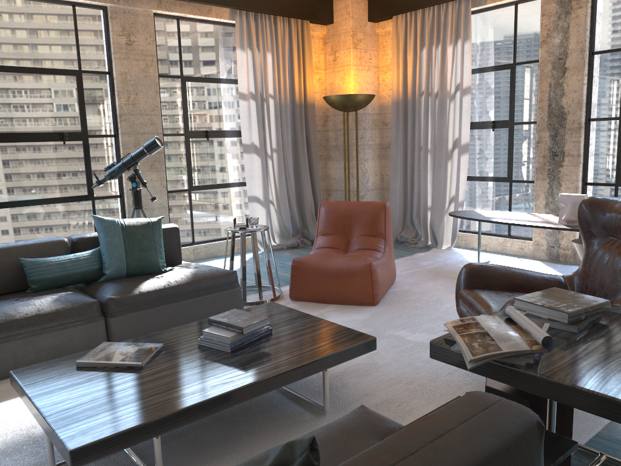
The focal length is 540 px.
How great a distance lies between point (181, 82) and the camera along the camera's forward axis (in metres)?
5.96

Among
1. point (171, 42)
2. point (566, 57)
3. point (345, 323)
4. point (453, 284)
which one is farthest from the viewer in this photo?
point (171, 42)

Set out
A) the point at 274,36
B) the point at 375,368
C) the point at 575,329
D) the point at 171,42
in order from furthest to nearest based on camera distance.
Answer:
the point at 274,36, the point at 171,42, the point at 375,368, the point at 575,329

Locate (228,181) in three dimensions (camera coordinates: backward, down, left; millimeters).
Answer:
(-6495, -619, 985)

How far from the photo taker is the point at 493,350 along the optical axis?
1.74m

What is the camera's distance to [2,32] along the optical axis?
189 inches

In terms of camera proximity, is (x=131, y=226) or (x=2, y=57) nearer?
(x=131, y=226)

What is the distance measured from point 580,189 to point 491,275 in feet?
9.14

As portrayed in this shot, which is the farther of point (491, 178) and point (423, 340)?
point (491, 178)

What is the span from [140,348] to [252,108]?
14.0 feet

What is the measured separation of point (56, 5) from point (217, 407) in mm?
4538

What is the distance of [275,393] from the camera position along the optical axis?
2.82m

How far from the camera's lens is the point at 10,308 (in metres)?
3.22

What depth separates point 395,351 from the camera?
10.9ft

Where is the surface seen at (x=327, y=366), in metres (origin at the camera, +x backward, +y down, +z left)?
(-2.54, 0.63, -0.08)

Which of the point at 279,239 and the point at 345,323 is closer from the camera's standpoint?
the point at 345,323

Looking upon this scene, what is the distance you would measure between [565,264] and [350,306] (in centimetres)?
256

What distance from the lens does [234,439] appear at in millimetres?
2401

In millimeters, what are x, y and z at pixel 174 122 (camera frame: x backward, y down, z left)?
(-5957, -1226, 1508)

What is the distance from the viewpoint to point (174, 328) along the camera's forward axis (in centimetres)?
297

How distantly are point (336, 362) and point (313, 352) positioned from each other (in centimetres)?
12

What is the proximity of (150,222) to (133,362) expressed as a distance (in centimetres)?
177

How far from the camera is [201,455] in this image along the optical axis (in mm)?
2285
